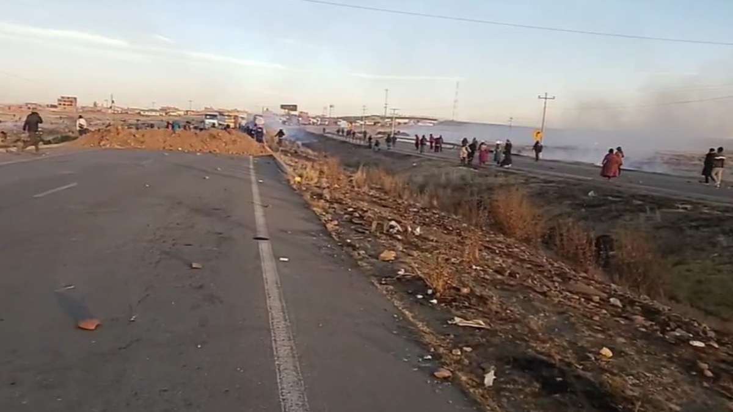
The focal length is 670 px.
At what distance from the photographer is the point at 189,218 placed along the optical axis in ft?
39.2

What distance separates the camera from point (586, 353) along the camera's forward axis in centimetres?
601

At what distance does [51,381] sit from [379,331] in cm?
271

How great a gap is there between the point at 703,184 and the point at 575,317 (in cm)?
2966

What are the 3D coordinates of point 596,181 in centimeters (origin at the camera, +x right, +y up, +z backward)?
(1073, 114, -3108)

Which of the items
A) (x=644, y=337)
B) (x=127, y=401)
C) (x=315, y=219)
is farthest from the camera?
(x=315, y=219)

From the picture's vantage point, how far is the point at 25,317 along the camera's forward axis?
5625 millimetres

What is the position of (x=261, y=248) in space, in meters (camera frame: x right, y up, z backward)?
(-1.52, -0.62, -9.59)

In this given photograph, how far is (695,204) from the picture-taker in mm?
21906

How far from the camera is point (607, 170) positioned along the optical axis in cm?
3080

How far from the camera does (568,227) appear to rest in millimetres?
19797

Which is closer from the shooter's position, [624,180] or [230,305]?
[230,305]

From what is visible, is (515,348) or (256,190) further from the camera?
(256,190)

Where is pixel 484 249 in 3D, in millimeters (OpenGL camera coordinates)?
(2333, -856, -13148)

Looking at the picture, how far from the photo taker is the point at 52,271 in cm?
725

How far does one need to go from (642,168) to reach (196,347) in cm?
5563

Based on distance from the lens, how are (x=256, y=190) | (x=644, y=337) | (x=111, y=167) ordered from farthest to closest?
(x=111, y=167) → (x=256, y=190) → (x=644, y=337)

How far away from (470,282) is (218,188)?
35.2 ft

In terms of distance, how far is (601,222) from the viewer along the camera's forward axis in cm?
2158

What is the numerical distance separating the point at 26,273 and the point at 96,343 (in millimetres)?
2530

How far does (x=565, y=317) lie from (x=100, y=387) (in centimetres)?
513

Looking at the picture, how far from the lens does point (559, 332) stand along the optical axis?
6738 millimetres

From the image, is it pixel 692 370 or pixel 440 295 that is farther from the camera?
pixel 440 295
